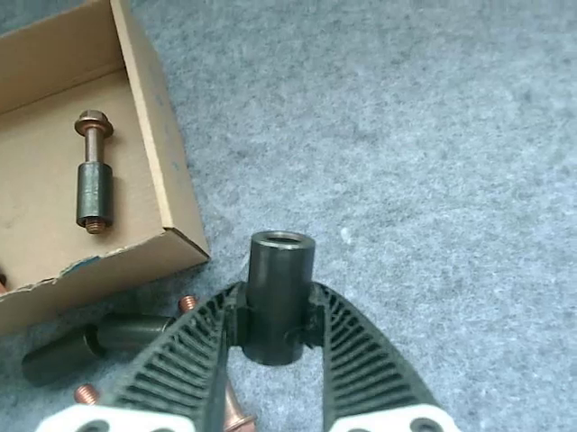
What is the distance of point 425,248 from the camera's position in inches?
8.09

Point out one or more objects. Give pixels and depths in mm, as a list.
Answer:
- upright sleeve [281,261]: 106 mm

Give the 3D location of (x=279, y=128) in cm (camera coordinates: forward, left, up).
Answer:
(24.1, 1.2, 5.2)

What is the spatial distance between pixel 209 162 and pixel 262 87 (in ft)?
0.19

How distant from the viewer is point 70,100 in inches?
10.50

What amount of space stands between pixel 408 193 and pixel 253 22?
158mm

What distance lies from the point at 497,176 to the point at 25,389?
0.875 ft

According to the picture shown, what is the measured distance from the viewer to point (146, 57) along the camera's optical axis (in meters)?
0.23

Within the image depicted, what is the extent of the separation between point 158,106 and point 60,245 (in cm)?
9.7

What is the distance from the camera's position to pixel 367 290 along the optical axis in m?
0.20

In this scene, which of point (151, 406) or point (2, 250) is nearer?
point (151, 406)

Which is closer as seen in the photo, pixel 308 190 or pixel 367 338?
pixel 367 338

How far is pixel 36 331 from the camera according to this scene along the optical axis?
21.7 cm

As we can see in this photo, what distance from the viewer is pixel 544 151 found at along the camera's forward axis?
0.707ft

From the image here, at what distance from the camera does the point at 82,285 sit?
0.19 metres

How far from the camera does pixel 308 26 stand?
265 mm

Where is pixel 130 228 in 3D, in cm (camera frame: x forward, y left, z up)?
(22.9, 9.5, -0.7)

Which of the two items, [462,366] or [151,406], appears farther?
[462,366]
